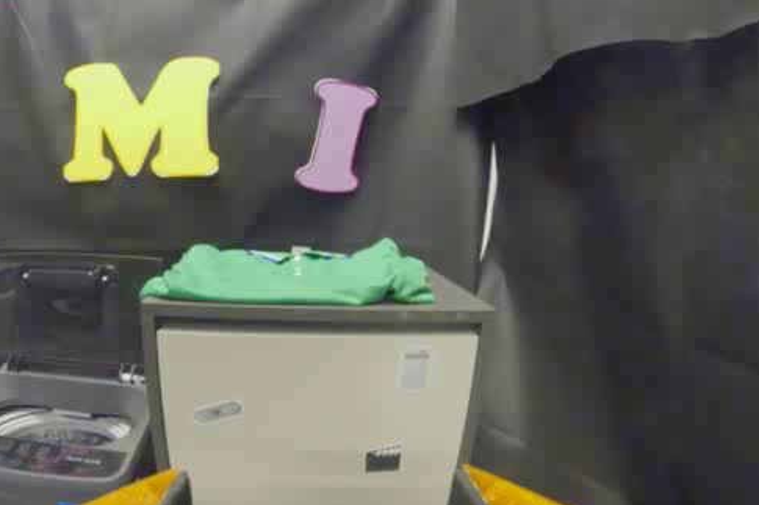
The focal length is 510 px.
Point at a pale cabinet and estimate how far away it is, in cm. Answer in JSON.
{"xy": [313, 463], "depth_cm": 56.0}
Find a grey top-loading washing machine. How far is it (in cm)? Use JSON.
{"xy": [25, 462], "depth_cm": 53.1}
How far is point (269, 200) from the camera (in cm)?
110.3
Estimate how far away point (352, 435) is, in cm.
55.7
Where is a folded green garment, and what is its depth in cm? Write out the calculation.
Position in the image: (290, 274)
Edge pixels: (148, 280), (427, 270)
Size in pixels = √((427 - 148)² + (280 - 270)²) = 279 px
True size ≈ 33.1 cm
Depth = focal length · true size / size in pixels = 510 · 33.1 / 279 = 60.5 cm
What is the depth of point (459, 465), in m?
0.582
